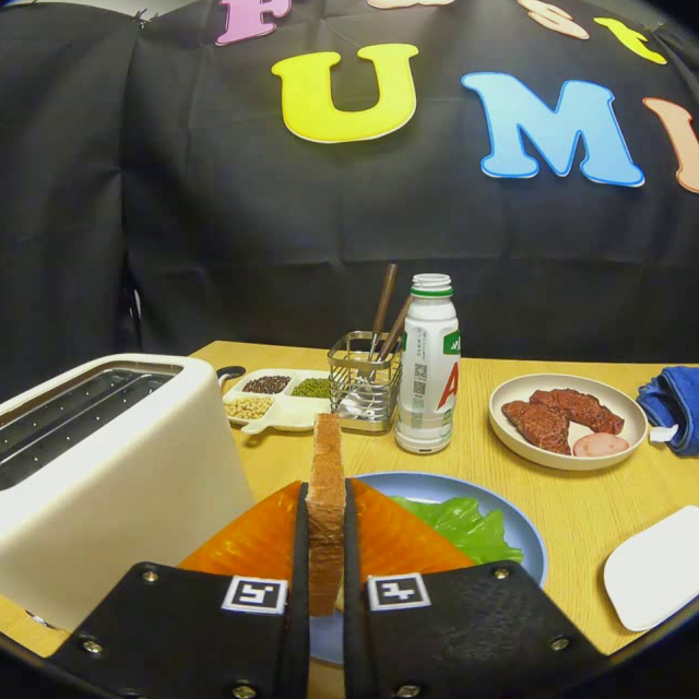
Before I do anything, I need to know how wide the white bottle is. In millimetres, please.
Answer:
Approximately 54 millimeters
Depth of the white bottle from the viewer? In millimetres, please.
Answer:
Approximately 316 millimeters
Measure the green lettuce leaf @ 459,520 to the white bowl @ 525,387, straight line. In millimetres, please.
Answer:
Approximately 284 millimeters
